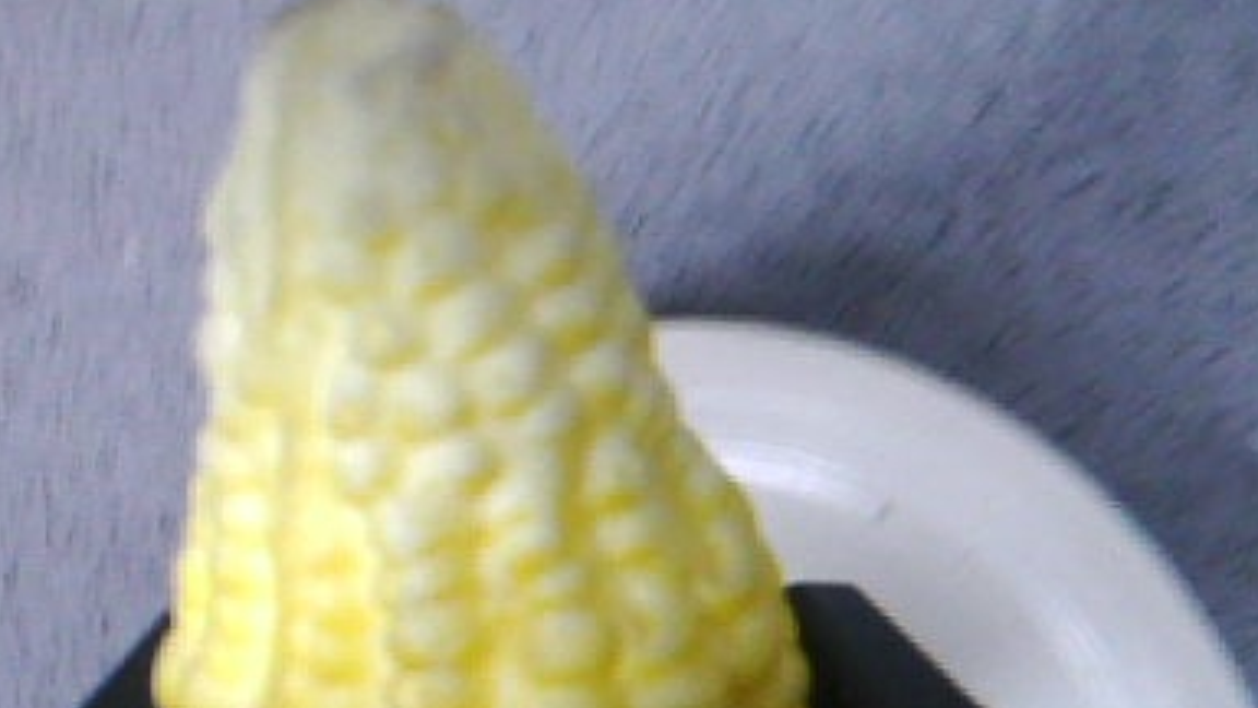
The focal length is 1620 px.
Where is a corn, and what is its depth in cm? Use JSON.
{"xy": [483, 673], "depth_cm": 8.6}
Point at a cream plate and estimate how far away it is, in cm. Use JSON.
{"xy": [895, 486], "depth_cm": 29.8}
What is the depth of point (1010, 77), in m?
0.324
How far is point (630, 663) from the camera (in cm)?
8.8
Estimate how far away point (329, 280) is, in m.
0.089
